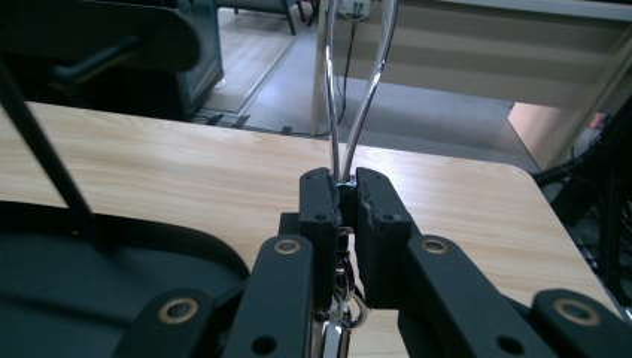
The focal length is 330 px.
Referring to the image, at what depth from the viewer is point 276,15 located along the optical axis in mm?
3646

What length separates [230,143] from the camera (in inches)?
16.07

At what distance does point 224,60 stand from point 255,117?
914 millimetres

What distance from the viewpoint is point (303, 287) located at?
0.194ft

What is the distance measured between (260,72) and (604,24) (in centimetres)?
186.4

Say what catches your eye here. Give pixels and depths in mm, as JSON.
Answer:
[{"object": "metal clasp", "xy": [343, 293], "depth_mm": 94}]

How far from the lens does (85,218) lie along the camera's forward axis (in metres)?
0.242

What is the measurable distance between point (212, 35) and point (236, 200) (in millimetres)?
1753

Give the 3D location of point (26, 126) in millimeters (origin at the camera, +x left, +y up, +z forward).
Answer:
(165, 30, 184)

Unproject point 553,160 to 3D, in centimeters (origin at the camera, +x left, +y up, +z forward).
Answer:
(-114.1, 8.7, 153.9)

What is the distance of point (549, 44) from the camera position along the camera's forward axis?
122.7 cm

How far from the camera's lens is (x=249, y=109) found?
1885 mm

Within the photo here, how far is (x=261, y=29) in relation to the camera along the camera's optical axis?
10.489ft

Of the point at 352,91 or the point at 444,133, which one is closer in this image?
the point at 444,133

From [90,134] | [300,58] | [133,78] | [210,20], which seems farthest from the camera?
[300,58]

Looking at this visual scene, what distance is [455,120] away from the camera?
1.964m

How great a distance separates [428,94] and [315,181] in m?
2.345
